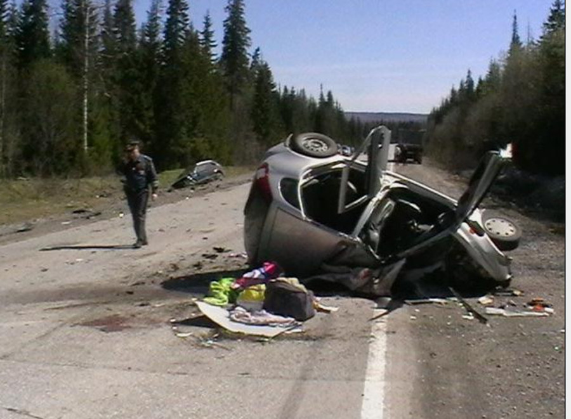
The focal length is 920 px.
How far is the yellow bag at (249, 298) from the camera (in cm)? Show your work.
Edge pixels: (237, 297), (265, 297)
True span: about 26.8 cm
Span in pixels = 265 - 237 = 28 px
Depth = focal length * true span / span in pixels = 920 * 26.8 / 28 = 880.6 cm
